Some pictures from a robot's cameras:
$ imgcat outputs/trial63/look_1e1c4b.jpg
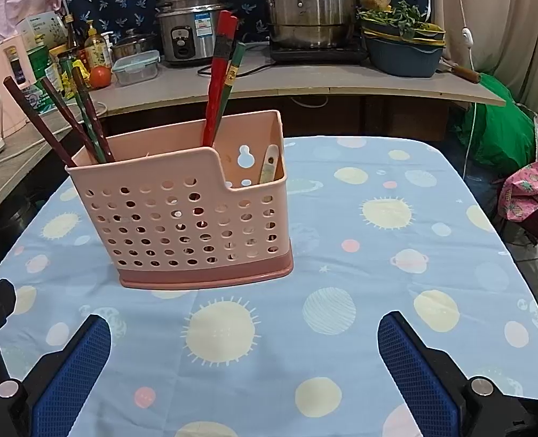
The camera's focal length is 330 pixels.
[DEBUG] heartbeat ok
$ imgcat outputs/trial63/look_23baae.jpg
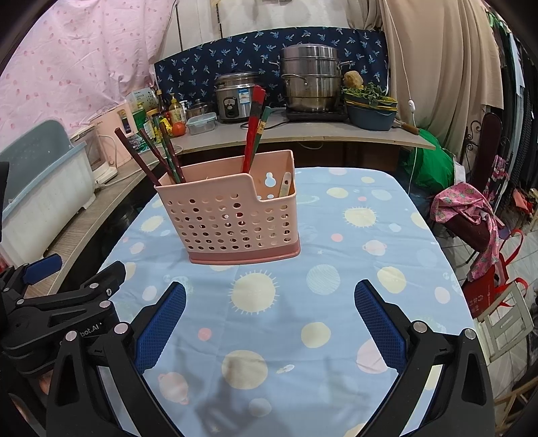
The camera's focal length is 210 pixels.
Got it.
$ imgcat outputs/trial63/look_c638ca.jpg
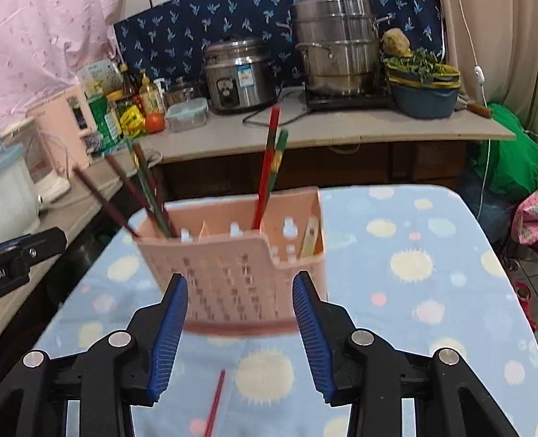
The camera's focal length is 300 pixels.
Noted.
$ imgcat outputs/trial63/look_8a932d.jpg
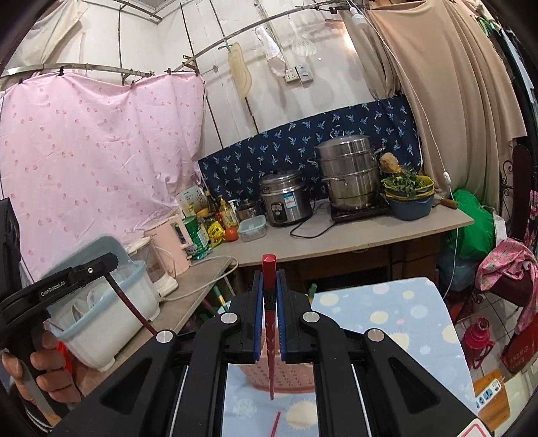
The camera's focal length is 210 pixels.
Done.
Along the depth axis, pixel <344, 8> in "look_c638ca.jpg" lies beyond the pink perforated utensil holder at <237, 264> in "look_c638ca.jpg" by 0.419m.
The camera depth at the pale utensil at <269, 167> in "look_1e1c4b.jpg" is 0.303m.
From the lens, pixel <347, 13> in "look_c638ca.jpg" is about 0.697m away.
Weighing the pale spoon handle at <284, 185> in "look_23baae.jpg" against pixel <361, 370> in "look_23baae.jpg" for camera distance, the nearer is pixel <361, 370> in "look_23baae.jpg".
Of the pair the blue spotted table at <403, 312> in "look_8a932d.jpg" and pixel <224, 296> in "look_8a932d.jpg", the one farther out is pixel <224, 296> in "look_8a932d.jpg".
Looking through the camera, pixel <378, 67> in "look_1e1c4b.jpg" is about 0.812m away.
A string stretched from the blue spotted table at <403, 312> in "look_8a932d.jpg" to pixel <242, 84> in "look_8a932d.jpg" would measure 1.268m.
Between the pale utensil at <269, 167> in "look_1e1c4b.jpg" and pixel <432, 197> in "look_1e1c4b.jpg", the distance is 0.243m.
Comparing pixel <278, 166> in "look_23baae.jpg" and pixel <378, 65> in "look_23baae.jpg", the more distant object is pixel <378, 65> in "look_23baae.jpg".
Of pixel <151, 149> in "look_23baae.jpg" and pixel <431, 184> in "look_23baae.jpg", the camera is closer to pixel <151, 149> in "look_23baae.jpg".
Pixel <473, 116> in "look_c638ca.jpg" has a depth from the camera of 0.758m.
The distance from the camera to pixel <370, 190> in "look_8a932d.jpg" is 0.851m.
